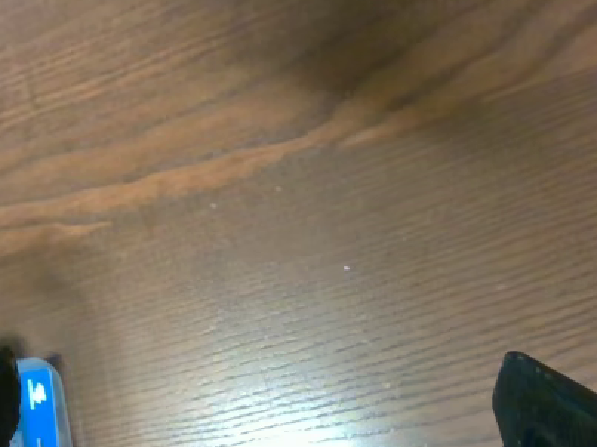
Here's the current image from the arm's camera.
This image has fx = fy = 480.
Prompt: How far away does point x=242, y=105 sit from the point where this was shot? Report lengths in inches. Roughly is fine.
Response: 10 inches.

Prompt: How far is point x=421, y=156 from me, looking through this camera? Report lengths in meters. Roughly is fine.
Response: 0.25 meters.

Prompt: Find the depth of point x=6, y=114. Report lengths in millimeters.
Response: 282 millimeters.

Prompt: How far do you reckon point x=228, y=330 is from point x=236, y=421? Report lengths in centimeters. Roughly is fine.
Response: 5 centimeters.

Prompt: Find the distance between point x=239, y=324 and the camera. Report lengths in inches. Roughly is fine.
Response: 10 inches.

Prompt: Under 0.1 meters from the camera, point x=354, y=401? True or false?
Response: False.

